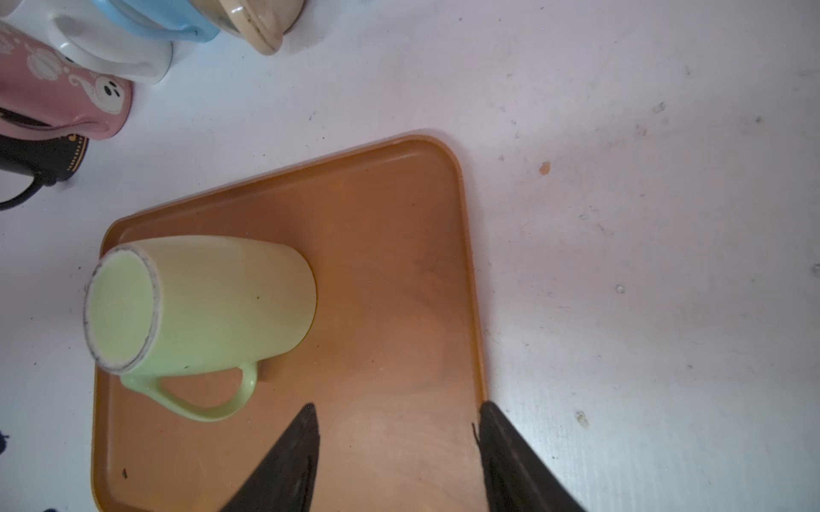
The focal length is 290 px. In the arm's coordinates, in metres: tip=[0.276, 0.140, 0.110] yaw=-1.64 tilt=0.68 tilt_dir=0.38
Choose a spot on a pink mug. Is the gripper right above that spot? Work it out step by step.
Pink mug: at (98, 103)
Where the gripper would land: (447, 360)
Gap right in the picture ~ -0.363 m
Gap up in the picture ~ 0.227 m
Picture right, in the arm's axes = (cos(yaw), sin(yaw)) = (cos(-1.64), sin(-1.64)) = (-0.069, -0.998)
Picture up, in the arm's axes = (-sin(yaw), cos(yaw)) = (0.998, -0.069)
Move = gap right * picture right + gap up * picture up = -0.363 * (-0.069, -0.998) + 0.227 * (0.998, -0.069) = (0.252, 0.347) m
Goal = tip + move = (0.276, 0.140) + (0.252, 0.347) = (0.528, 0.487) m
Distance to move = sqrt(0.252**2 + 0.347**2) = 0.429 m
Lined up (within 0.02 m)? 0.429 >= 0.02, so no
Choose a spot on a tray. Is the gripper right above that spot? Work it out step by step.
Tray: at (385, 365)
Where the gripper would land: (447, 360)
Gap right in the picture ~ -0.044 m
Gap up in the picture ~ -0.006 m
Picture right, in the arm's axes = (cos(yaw), sin(yaw)) = (cos(-1.64), sin(-1.64)) = (-0.069, -0.998)
Picture up, in the arm's axes = (-sin(yaw), cos(yaw)) = (0.998, -0.069)
Move = gap right * picture right + gap up * picture up = -0.044 * (-0.069, -0.998) + (-0.006) * (0.998, -0.069) = (-0.003, 0.044) m
Goal = tip + move = (0.276, 0.140) + (-0.003, 0.044) = (0.273, 0.184) m
Distance to move = sqrt((-0.003)**2 + 0.044**2) = 0.044 m
Lined up (within 0.02 m)? 0.044 >= 0.02, so no
